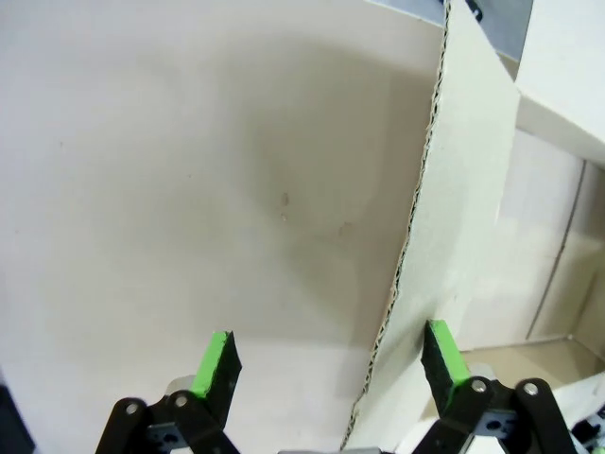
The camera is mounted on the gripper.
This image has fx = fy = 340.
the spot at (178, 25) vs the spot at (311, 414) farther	the spot at (311, 414)
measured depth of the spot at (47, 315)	0.263 metres
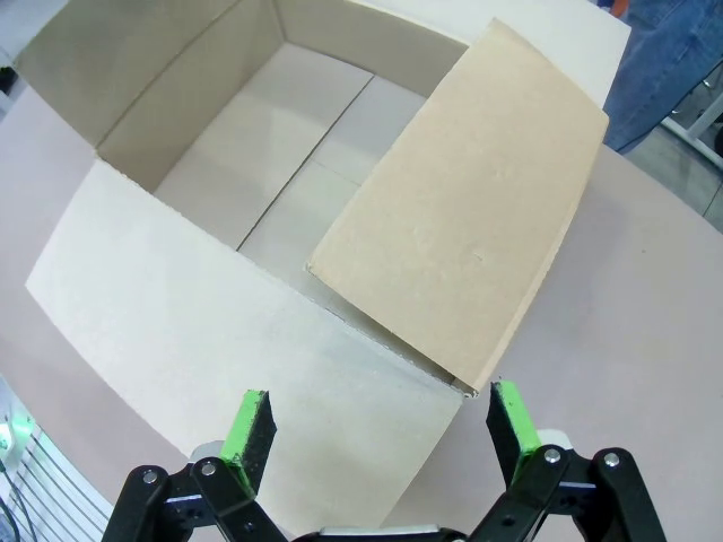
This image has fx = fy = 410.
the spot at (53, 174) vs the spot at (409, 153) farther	the spot at (53, 174)
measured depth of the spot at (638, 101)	0.641 metres
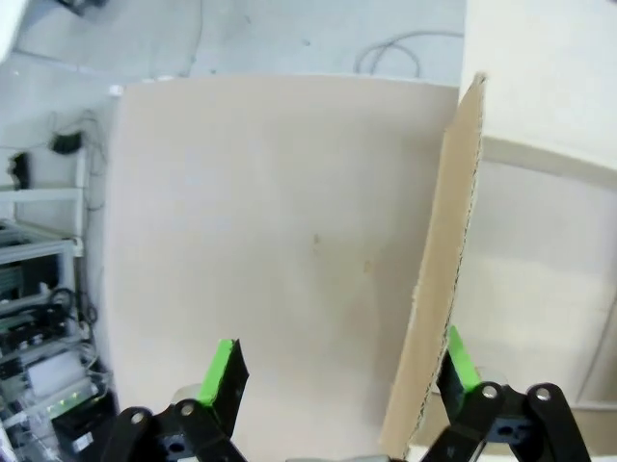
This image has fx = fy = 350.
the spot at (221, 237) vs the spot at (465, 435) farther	the spot at (221, 237)
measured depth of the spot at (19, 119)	1.716 metres
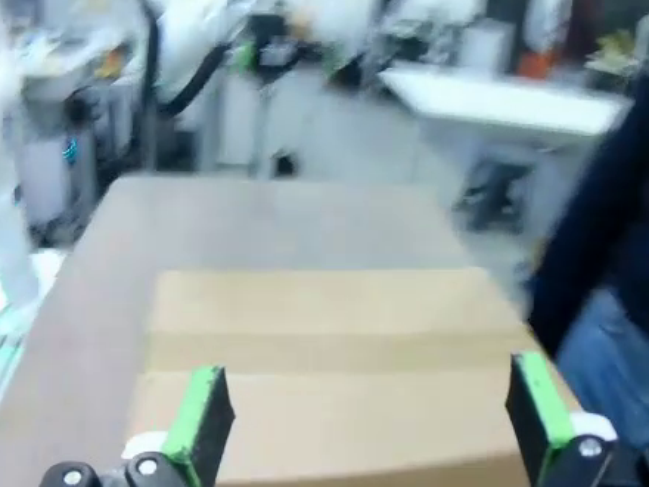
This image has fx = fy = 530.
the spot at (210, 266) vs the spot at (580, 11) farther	the spot at (580, 11)
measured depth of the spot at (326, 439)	0.350 metres
